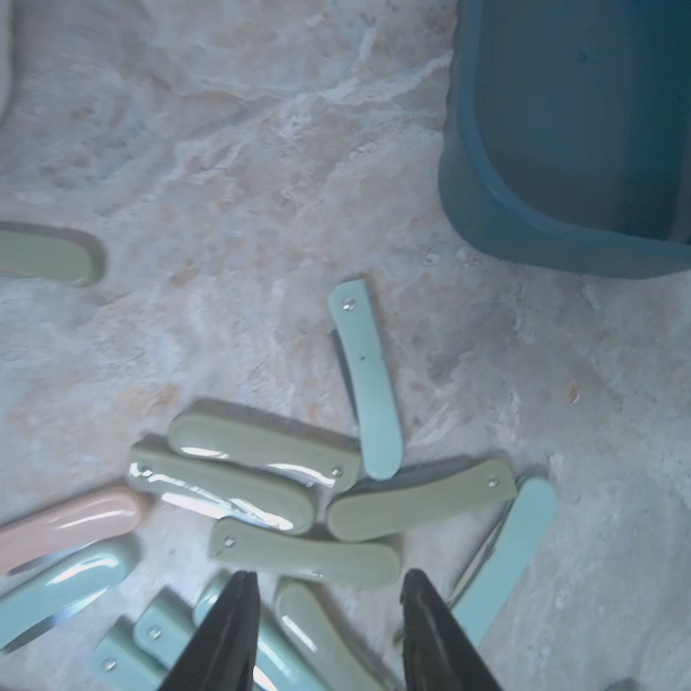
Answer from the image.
From the tips of the fingers, how far is it to the blue bin near (x=663, y=135) in meters? Number only. 0.281
